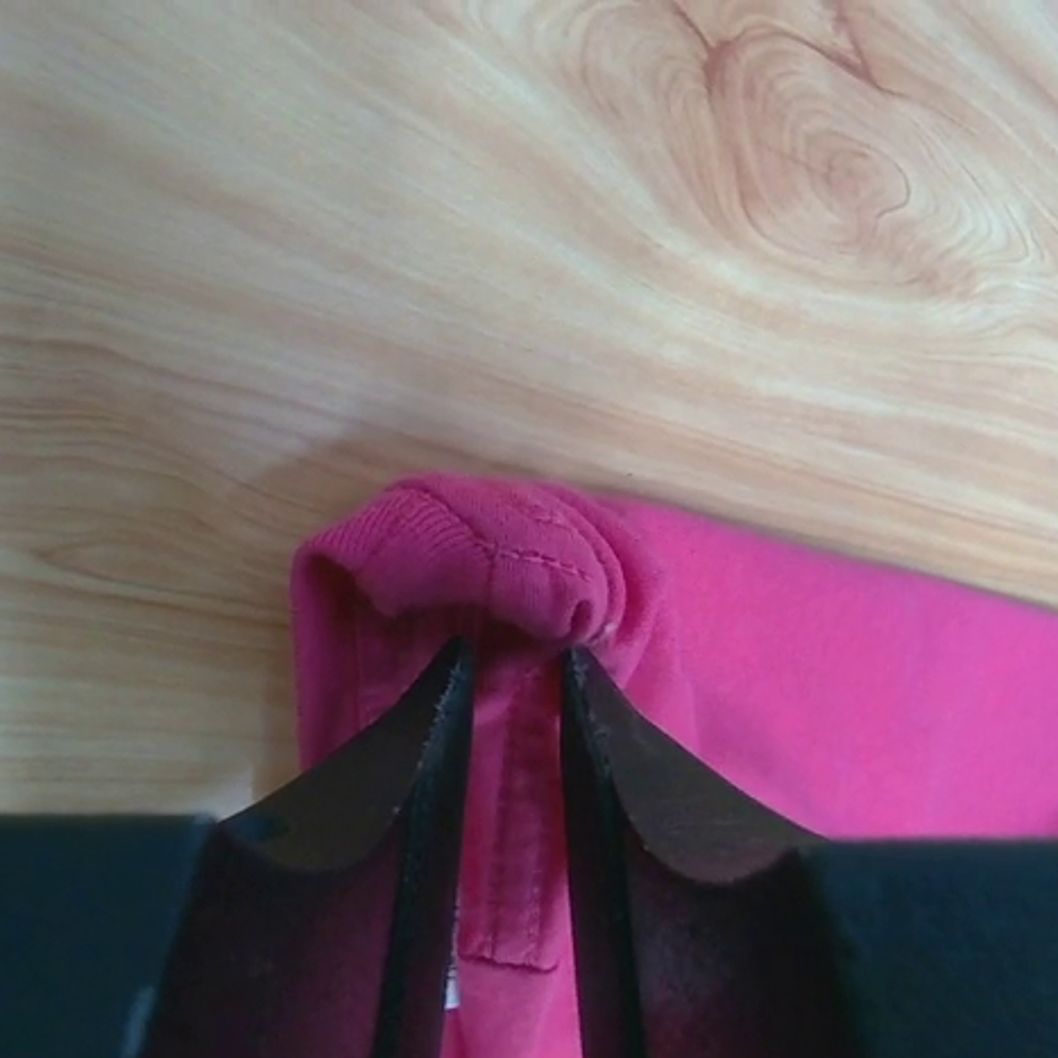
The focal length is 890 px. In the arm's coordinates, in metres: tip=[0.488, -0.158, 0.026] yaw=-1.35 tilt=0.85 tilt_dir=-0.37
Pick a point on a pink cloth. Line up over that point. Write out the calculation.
Pink cloth: at (880, 701)
Spot straight below the gripper: (513, 671)
Error right in the image ~ 0.115 m
Error up in the image ~ -0.031 m
Image right, in the arm's axes = (cos(yaw), sin(yaw)) = (cos(-1.35), sin(-1.35)) = (0.219, -0.976)
Image up, in the arm's axes = (-sin(yaw), cos(yaw)) = (0.976, 0.219)
Move = error right * image right + error up * image up = 0.115 * (0.219, -0.976) + (-0.031) * (0.976, 0.219) = (-0.005, -0.119) m
Target = tip + move = (0.488, -0.158) + (-0.005, -0.119) = (0.483, -0.277) m
Distance to move = sqrt((-0.005)**2 + (-0.119)**2) = 0.119 m
Lined up before moving (within 0.02 m)? 0.119 >= 0.02, so no
